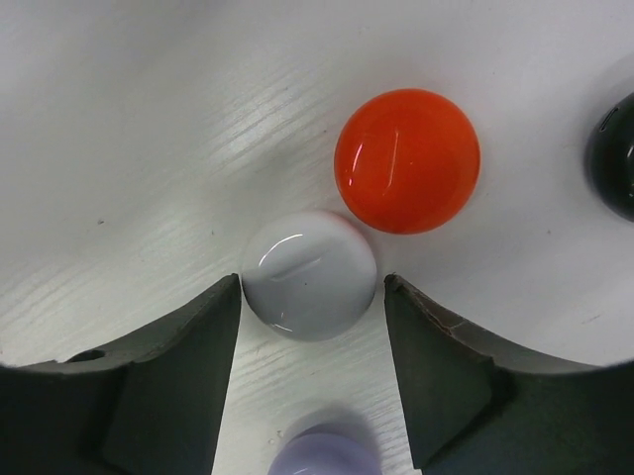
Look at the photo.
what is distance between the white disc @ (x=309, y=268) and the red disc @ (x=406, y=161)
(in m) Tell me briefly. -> About 0.049 m apart.
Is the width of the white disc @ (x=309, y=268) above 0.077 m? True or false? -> False.
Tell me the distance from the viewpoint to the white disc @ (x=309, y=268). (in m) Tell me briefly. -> It's roughly 0.137 m from the lens.
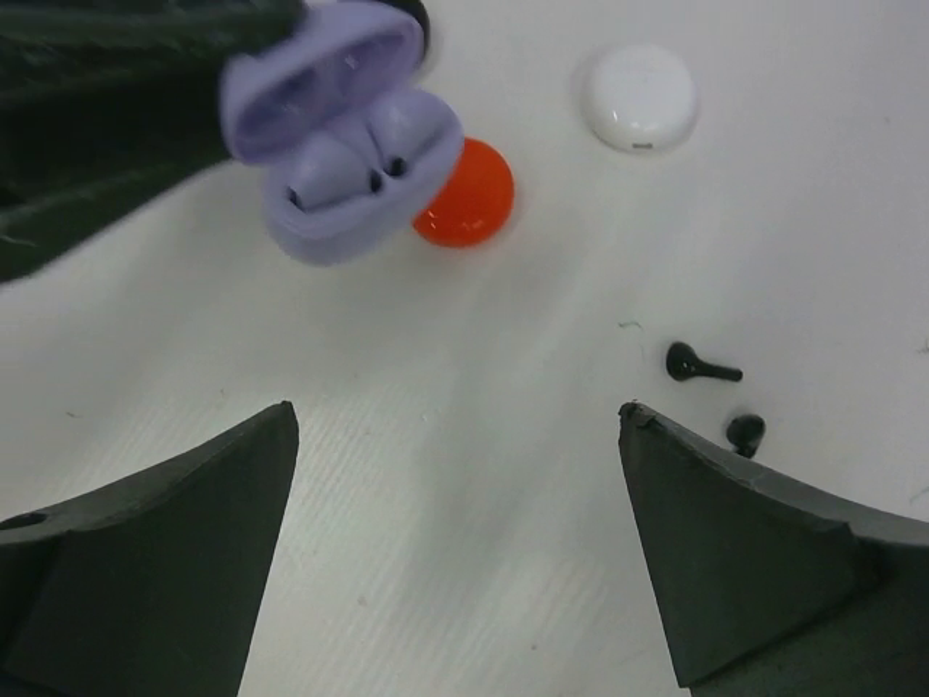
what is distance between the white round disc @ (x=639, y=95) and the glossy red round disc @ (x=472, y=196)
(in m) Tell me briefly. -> About 0.086 m apart.
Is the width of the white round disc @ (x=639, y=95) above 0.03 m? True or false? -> True.
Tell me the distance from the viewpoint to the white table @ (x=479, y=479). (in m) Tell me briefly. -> It's roughly 0.234 m from the lens.
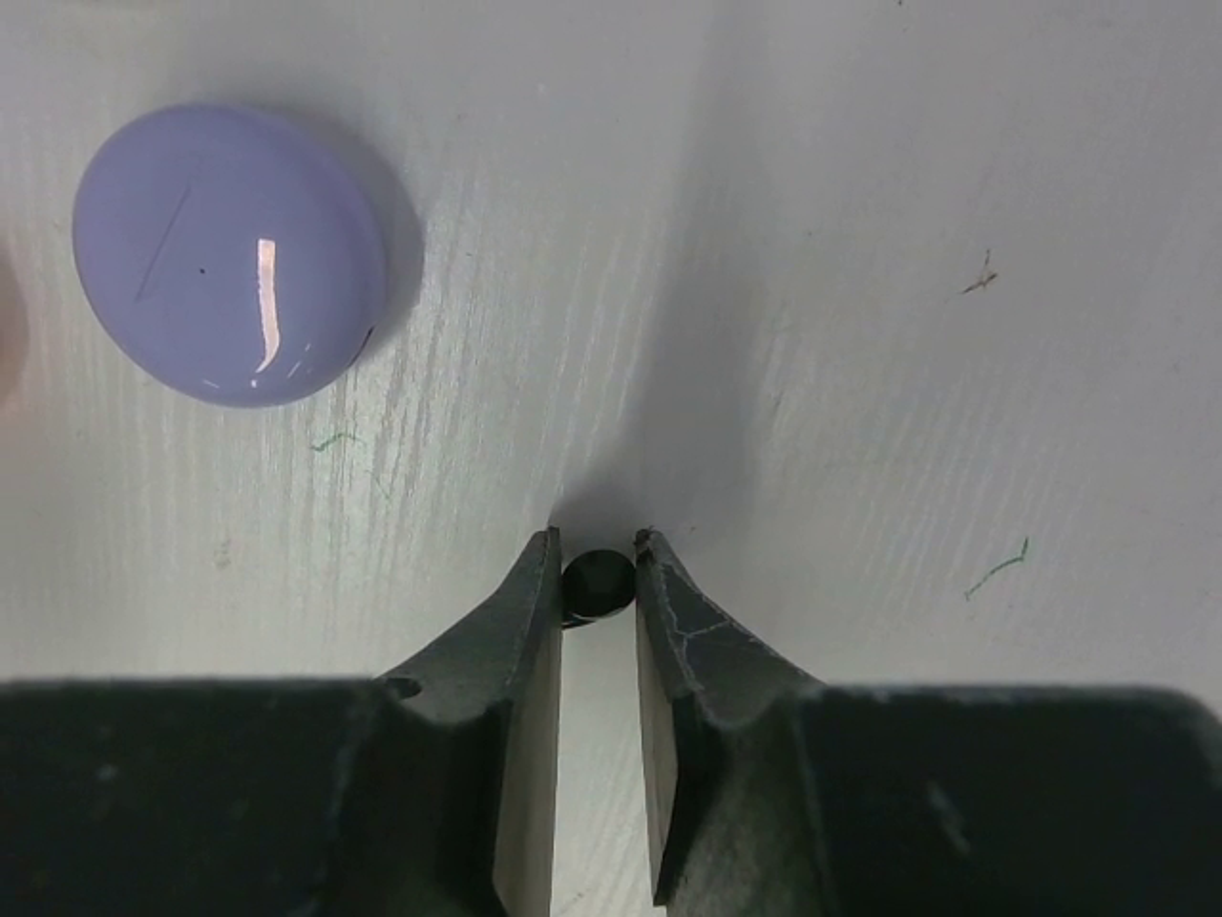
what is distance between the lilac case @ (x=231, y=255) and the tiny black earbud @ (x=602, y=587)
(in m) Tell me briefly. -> About 0.088 m apart.
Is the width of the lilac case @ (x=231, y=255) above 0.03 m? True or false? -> True.
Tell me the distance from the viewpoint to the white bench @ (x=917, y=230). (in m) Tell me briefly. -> It's roughly 0.130 m from the lens.
